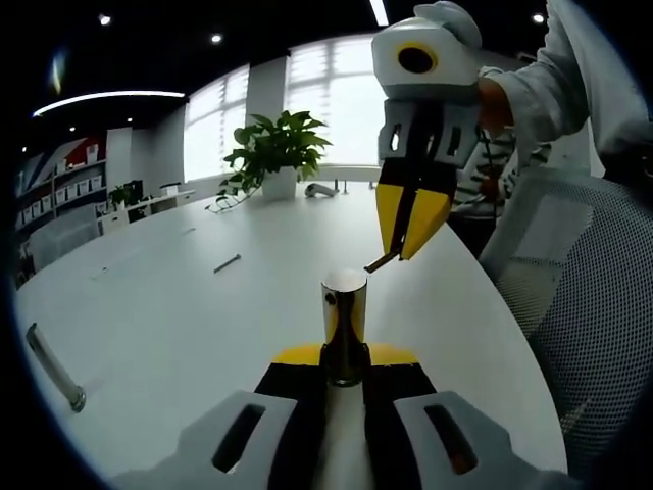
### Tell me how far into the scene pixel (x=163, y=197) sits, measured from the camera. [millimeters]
About 2372 millimeters from the camera.

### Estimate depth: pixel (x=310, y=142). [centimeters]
It's about 71.0 centimeters away.

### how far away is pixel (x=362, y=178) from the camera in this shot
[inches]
Pixel (x=362, y=178) sits about 91.2 inches away.

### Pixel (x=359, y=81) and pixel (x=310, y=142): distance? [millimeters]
It comes to 2075 millimeters.

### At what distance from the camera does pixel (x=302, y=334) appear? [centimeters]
Maybe 14.6 centimeters.

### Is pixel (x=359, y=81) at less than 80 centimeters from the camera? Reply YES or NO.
NO.

